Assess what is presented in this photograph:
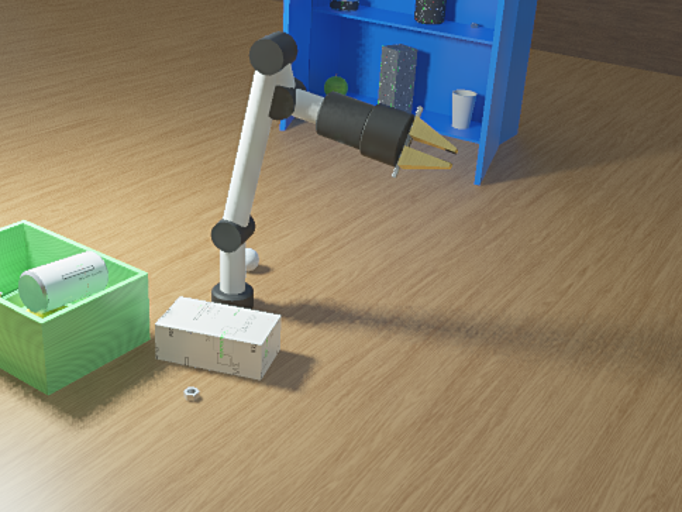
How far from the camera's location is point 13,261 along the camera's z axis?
1.520 meters

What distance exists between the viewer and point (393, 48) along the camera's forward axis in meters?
2.505

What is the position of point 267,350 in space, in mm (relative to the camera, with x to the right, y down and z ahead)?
(-112, 143, 1348)

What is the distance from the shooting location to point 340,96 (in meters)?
1.327

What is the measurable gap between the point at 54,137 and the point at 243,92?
672 millimetres

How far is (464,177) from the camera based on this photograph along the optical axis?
2.181m

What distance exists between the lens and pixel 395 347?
4.756ft

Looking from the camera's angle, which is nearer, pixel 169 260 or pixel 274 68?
pixel 274 68

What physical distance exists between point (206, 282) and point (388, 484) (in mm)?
605

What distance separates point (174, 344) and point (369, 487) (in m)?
0.396

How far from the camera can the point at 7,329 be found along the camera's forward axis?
1.282m

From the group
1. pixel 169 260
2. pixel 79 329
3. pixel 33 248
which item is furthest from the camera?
pixel 169 260

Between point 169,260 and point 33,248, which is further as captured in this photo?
point 169,260

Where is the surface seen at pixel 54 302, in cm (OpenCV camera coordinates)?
(-42.0, 6.8, 129.9)

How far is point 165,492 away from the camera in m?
1.112

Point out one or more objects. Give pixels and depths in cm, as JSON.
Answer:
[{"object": "box", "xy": [219, 337], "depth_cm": 132.9}]

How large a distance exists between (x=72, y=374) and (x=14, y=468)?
19.8 cm

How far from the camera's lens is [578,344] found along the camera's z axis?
4.894ft
